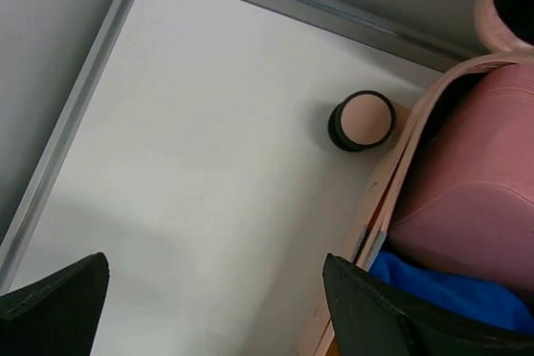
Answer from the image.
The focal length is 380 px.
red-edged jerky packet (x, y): not in the image
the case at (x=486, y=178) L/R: right
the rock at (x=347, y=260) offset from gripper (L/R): not found
